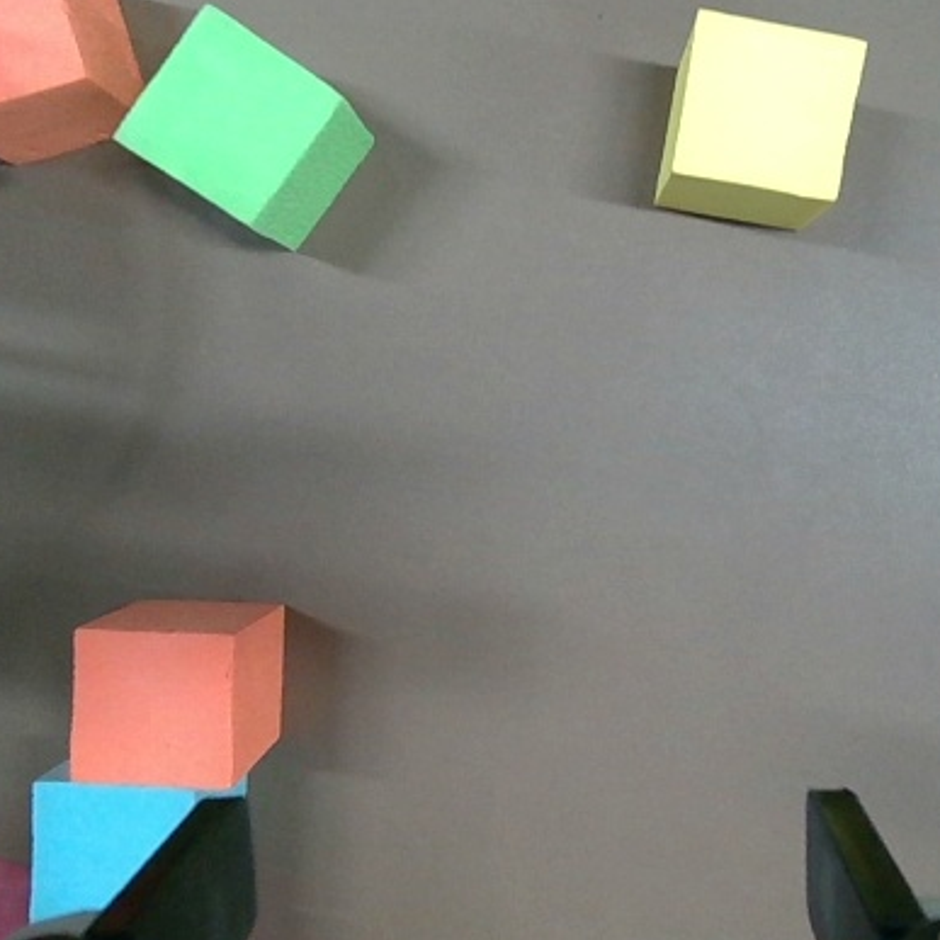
Query: What would you say the width of the green cube at 244,127 is?
Result: Approximately 7.8 cm.
Query: What depth would a depth sensor at the camera report for the loose orange block at 6,35?
Result: Approximately 33.4 cm.
